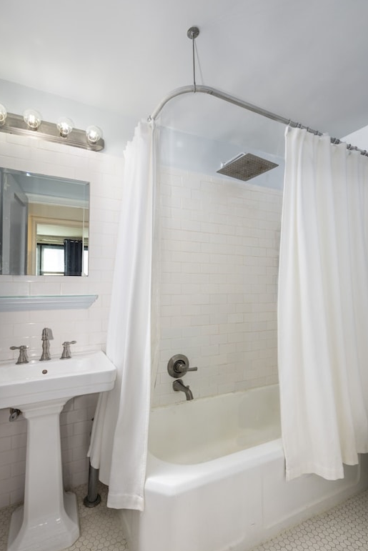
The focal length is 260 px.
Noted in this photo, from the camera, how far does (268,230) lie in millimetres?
2396

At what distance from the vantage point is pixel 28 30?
4.42 ft

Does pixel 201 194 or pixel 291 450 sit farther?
pixel 201 194

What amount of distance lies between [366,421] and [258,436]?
2.68ft

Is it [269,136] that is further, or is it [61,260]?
[269,136]

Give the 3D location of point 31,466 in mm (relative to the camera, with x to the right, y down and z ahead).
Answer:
(-766, 960, 1238)

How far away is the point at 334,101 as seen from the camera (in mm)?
1892

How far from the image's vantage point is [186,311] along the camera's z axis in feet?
6.59

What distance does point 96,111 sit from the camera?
187 centimetres

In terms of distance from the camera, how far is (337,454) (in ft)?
4.29

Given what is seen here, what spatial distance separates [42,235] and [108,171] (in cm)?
62

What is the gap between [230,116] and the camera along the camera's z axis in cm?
201

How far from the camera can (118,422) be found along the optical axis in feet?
3.96

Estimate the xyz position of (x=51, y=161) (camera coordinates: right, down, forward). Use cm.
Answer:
(-84, -71, 166)

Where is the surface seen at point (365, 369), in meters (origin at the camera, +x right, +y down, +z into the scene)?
(1.15, 0.61, 1.69)

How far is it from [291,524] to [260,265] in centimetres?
174

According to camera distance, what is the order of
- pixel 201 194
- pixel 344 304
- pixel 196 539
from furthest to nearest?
1. pixel 201 194
2. pixel 344 304
3. pixel 196 539

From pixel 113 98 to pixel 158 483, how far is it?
2231 mm

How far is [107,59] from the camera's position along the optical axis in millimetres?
1517

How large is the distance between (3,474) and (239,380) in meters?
1.72

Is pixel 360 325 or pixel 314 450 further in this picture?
pixel 360 325

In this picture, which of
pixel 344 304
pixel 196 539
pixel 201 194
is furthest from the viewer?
pixel 201 194

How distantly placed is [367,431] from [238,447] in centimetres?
89
